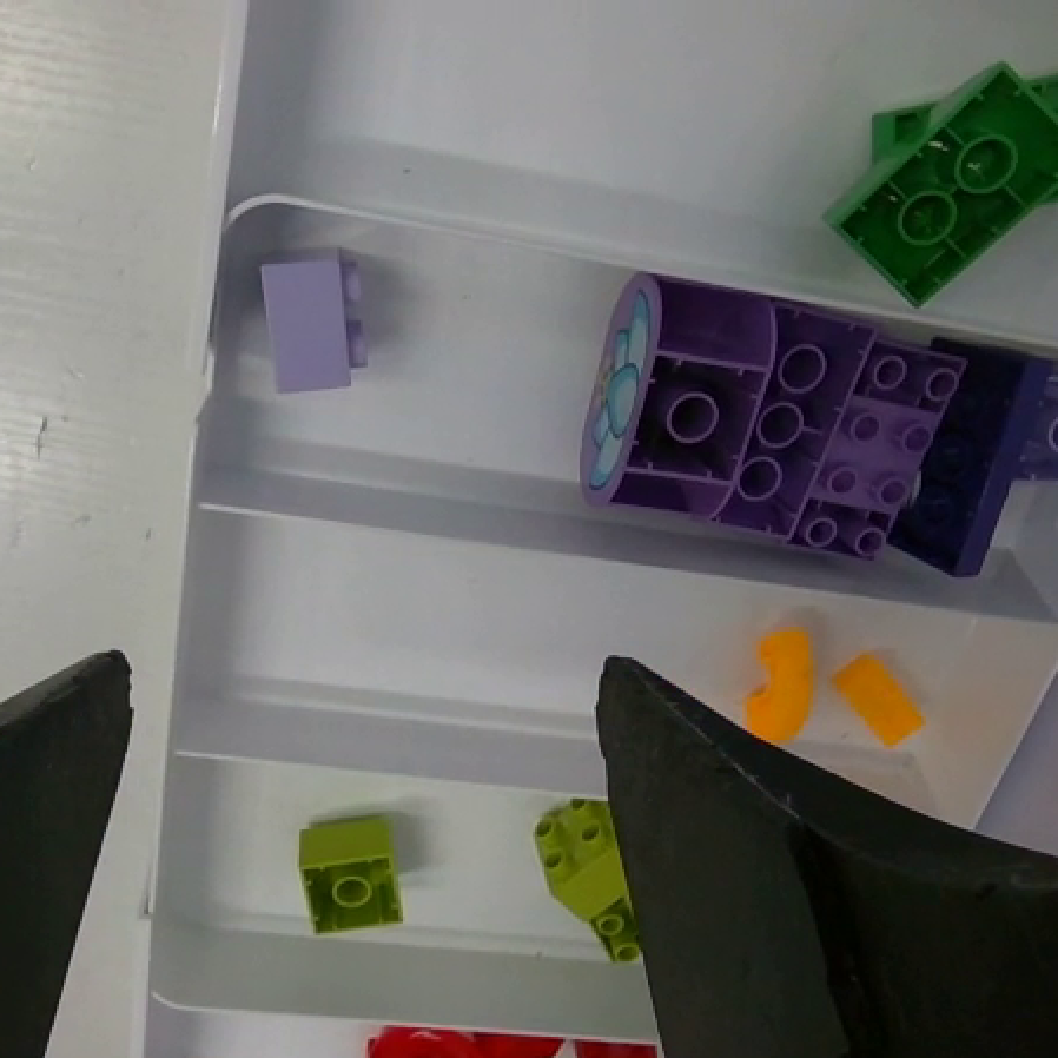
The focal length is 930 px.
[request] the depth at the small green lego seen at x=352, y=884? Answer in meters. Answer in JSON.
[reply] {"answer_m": 0.32}
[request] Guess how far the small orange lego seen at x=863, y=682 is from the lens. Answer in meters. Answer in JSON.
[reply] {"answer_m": 0.31}
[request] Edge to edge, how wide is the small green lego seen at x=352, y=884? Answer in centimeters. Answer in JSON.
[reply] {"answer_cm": 3}
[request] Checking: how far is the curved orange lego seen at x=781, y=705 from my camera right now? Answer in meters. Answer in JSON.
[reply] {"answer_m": 0.30}
